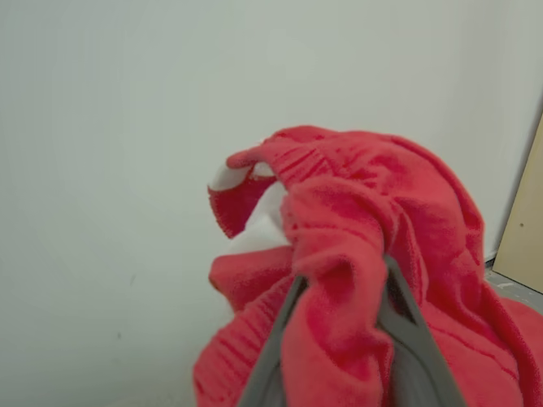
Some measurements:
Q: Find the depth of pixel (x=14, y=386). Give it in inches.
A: The camera is 22.3 in from pixel (x=14, y=386).
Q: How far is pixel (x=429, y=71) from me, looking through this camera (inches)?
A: About 28.9 in.
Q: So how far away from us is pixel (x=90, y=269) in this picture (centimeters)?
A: Looks like 56.1 cm.
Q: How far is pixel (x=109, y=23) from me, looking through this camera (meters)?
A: It's 0.477 m away.
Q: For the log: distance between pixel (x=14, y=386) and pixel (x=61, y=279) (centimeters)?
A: About 16.2 cm.
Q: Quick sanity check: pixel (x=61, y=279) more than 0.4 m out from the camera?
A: Yes
